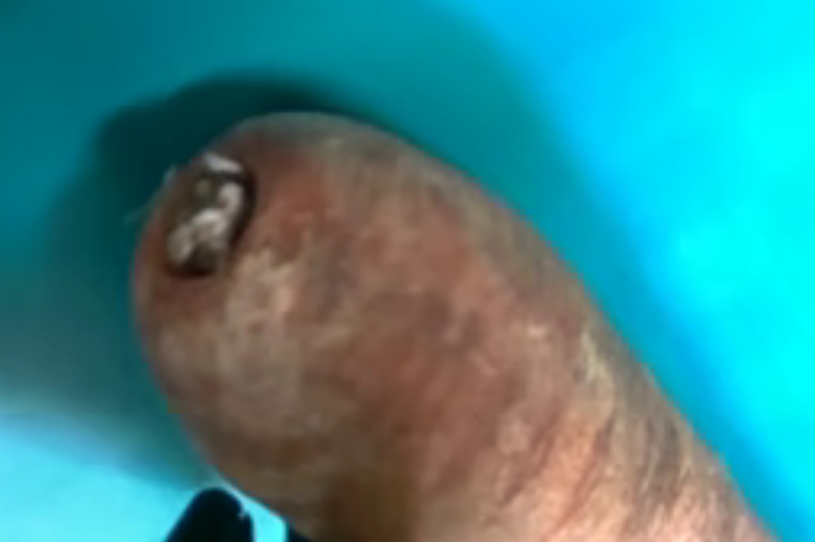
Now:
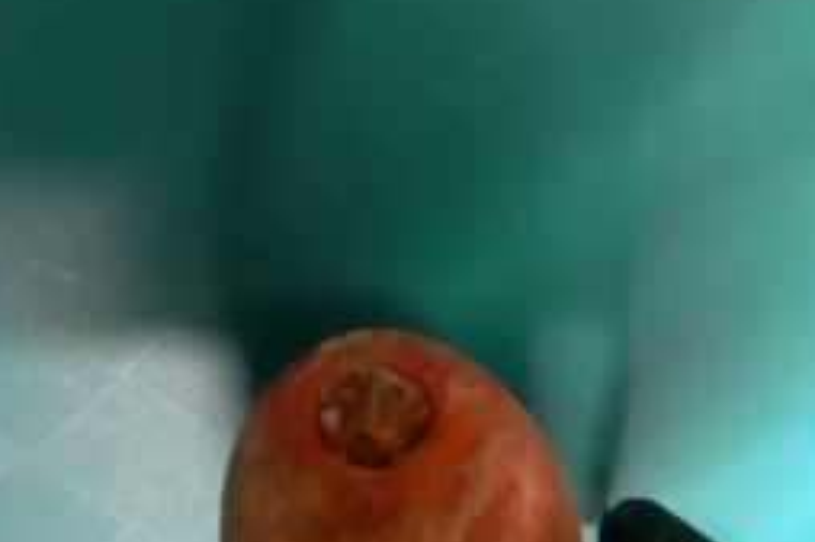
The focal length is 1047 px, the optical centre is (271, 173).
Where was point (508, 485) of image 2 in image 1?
moved
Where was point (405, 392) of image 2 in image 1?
moved
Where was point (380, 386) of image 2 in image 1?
moved
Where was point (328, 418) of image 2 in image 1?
moved
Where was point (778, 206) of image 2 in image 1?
out of view
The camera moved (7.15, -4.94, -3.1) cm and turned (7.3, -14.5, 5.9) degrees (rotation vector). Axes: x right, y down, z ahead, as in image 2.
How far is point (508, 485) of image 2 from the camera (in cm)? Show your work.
Match in image 1: it moved, so can't triangulate
Depth ≈ 7.4 cm
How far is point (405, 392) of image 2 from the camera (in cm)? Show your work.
Match in image 1: it moved, so can't triangulate
Depth ≈ 7.5 cm
